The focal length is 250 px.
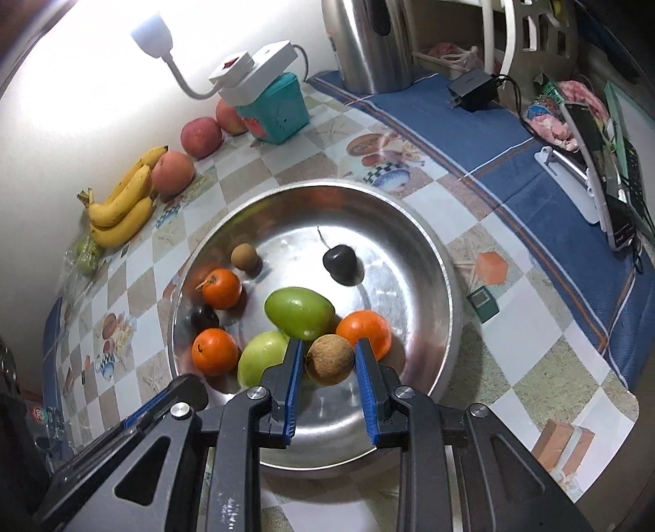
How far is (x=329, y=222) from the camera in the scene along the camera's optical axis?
0.223m

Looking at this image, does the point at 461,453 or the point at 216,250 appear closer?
the point at 461,453

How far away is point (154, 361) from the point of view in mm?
224

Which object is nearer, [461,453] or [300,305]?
[461,453]

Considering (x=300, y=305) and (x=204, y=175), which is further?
(x=204, y=175)

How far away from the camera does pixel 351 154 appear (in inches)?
10.21

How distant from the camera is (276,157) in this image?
0.960ft

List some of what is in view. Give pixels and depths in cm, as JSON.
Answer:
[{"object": "brown round fruit", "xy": [329, 361], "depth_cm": 11.6}, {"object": "green fruit", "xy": [299, 313], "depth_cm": 16.5}, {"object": "steel bowl", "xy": [430, 262], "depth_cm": 16.2}]

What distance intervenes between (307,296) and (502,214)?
0.190 m

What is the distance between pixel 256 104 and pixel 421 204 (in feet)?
0.739

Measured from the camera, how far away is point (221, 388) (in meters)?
0.188

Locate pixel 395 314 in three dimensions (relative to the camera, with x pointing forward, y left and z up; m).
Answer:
(0.180, -0.051, -0.025)

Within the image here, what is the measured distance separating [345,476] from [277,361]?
0.101 m

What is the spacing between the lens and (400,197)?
219mm

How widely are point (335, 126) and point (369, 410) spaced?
33.1 centimetres

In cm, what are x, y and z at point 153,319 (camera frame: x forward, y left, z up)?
(24.6, 20.7, -4.5)

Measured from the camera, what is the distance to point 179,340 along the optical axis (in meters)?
0.192

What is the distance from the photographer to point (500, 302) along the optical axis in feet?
0.522
